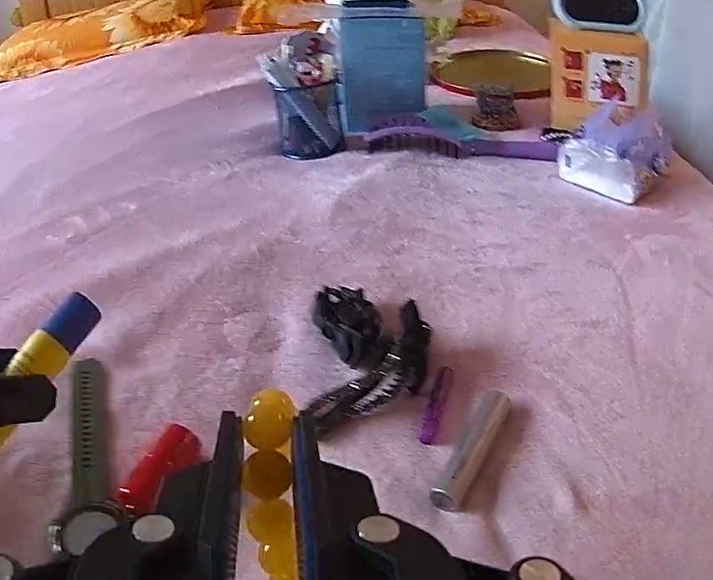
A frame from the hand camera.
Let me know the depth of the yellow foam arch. No yellow foam arch in view, so I can't say.
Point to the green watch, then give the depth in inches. (84, 445), 10.7 in
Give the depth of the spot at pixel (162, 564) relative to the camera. Roughly 2.7 in.
